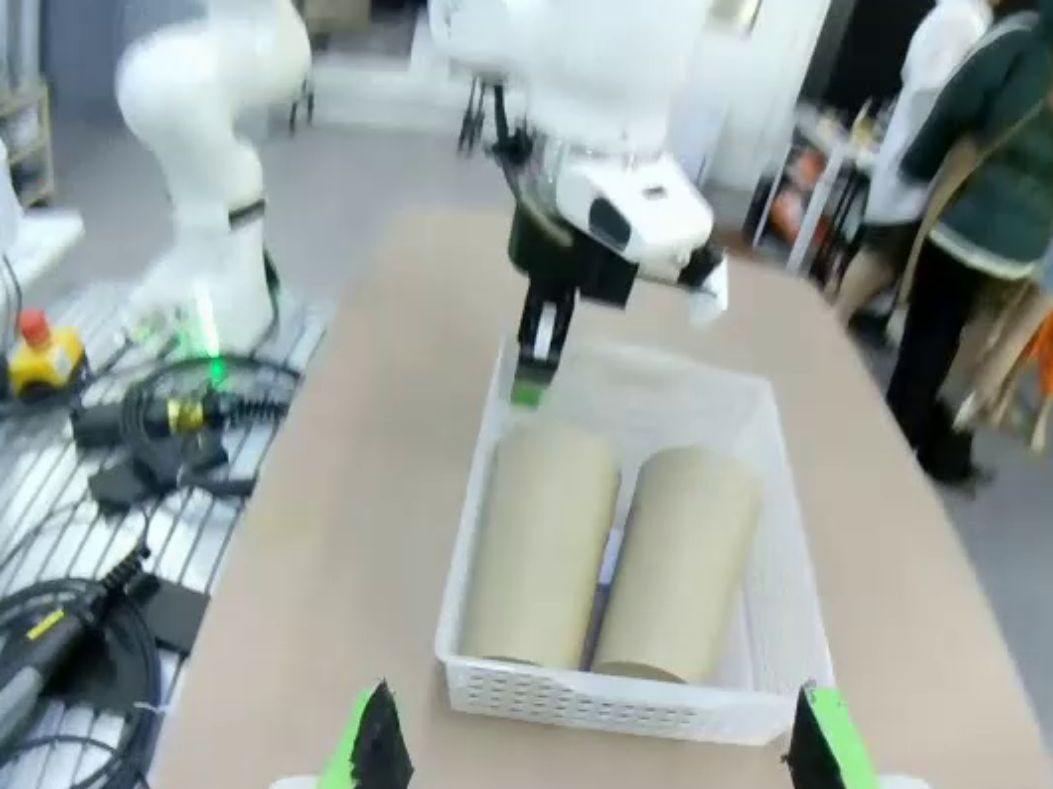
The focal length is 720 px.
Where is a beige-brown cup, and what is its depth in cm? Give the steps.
Position in the image: (698, 499)
Edge pixels: (620, 552), (739, 582)
Apparent span = √((739 - 620)² + (582 - 552)²) = 123 px
Actual span ≈ 7.1 cm
Distance = focal length × actual span / apparent span = 720 × 7.1 / 123 = 41.6 cm
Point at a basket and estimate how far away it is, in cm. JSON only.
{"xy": [654, 400], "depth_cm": 56.1}
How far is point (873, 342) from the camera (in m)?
2.858
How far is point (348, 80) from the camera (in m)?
3.304
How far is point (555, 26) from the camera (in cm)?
32.4
